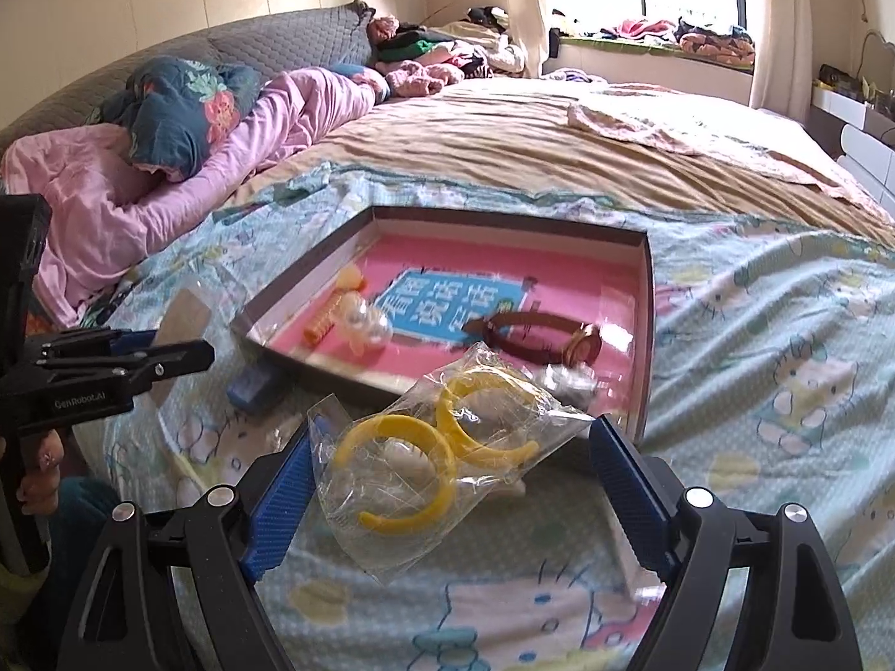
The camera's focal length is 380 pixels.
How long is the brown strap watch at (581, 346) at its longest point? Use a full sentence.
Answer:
The physical length of the brown strap watch at (581, 346) comes to roughly 3.8 in.
